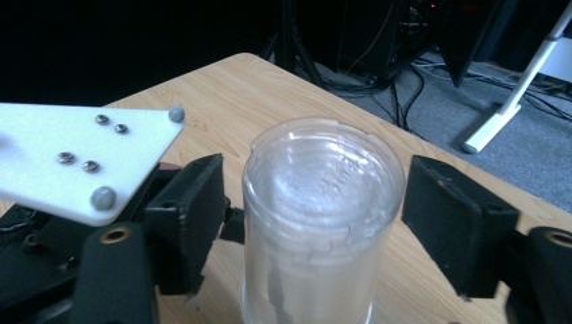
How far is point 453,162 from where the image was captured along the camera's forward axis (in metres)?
0.354

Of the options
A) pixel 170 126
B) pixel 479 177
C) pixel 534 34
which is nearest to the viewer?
pixel 170 126

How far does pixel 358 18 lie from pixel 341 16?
0.080 m

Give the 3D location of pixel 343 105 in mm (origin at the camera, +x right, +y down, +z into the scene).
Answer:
(89, -87, 447)

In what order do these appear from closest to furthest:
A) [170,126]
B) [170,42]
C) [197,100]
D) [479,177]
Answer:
[170,126] < [479,177] < [197,100] < [170,42]

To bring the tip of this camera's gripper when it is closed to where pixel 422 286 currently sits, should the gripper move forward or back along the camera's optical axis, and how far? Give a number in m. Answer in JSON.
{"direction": "forward", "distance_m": 0.138}

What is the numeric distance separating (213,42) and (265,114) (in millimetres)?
1039

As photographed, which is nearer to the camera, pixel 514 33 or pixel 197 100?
pixel 197 100

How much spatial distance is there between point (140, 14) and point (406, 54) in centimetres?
134.1

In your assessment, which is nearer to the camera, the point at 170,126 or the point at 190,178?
the point at 190,178

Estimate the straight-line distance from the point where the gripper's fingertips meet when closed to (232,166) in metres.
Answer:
0.253

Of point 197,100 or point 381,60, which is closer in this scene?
point 197,100

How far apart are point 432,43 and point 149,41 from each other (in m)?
1.587

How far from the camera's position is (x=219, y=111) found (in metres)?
0.436

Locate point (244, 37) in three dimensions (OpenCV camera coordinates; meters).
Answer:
(-0.196, -0.615, 1.429)

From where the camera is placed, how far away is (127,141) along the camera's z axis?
4.13 inches

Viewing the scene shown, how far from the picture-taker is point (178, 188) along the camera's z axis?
77mm

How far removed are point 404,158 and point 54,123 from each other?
1.144ft

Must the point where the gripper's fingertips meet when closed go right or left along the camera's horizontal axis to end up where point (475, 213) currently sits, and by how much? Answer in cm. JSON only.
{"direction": "right", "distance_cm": 3.6}

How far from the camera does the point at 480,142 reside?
124.9 cm

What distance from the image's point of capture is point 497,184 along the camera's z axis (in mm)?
329

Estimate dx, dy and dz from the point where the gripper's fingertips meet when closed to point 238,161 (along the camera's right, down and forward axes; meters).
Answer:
(-0.067, -0.010, 0.249)

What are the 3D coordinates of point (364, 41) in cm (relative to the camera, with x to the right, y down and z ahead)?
(40.5, -61.6, 147.8)

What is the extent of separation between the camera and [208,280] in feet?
0.836

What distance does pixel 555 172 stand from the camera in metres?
1.172

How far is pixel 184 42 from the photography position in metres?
1.212
